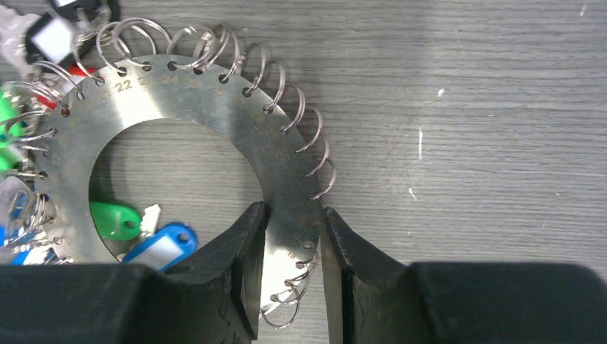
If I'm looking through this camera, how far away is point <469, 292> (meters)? 0.033 m
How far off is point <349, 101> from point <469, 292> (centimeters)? 12.0 cm
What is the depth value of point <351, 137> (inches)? 5.9 in
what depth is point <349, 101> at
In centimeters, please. 14.4 cm
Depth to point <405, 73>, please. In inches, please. 5.5 in
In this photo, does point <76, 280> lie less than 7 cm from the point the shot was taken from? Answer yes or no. yes
